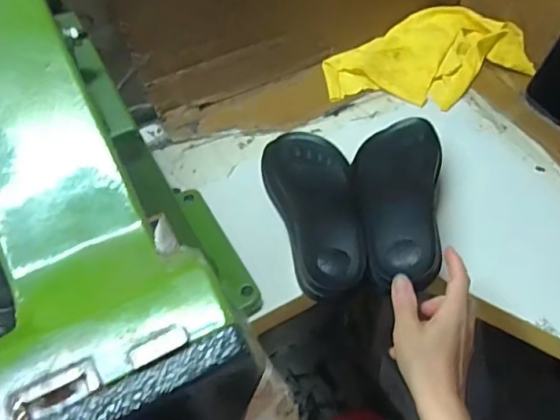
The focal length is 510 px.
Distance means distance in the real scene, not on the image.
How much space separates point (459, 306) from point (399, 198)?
15.1 centimetres

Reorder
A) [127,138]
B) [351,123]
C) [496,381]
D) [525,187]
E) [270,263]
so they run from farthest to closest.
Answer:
[496,381] → [351,123] → [525,187] → [270,263] → [127,138]

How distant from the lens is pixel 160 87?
2.360 ft

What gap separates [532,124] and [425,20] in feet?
0.824

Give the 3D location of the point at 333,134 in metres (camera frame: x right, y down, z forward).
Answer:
(0.076, -0.100, 0.705)

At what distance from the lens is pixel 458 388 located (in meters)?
0.402

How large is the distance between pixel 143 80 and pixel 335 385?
2.976ft

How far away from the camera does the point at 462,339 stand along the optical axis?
0.418 m

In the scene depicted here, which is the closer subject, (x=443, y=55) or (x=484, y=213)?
(x=484, y=213)

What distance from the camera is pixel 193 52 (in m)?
0.719

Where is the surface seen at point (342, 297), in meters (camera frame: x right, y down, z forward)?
(0.164, 0.228, 1.293)

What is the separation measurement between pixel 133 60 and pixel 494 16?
55.3 centimetres

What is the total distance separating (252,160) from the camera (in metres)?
0.678

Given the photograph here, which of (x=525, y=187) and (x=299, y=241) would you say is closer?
(x=299, y=241)

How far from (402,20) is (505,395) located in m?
0.927

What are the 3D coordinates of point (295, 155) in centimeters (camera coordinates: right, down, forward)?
(2.2, -6.7, 65.5)

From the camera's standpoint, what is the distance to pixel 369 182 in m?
0.576

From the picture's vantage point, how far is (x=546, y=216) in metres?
0.633

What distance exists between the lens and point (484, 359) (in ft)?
4.198

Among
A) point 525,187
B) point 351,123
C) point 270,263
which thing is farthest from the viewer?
point 351,123

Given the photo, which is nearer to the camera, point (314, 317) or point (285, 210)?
point (285, 210)

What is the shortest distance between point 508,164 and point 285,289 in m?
0.358

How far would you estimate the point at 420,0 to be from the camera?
82.9cm
